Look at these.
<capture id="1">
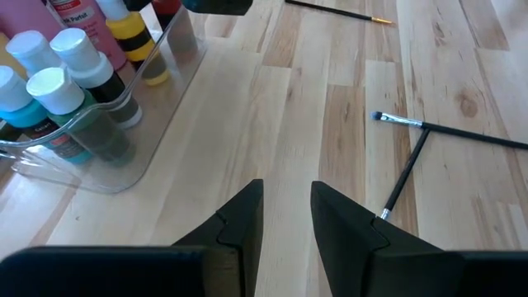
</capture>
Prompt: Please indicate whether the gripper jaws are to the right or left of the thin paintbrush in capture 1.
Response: left

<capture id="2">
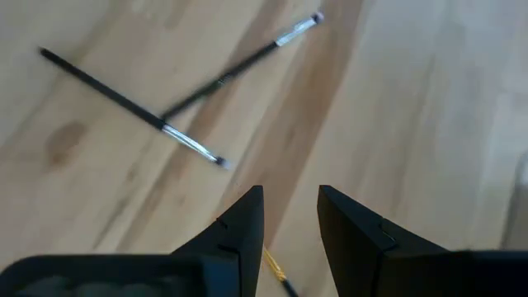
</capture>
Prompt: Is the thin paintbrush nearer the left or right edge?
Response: left

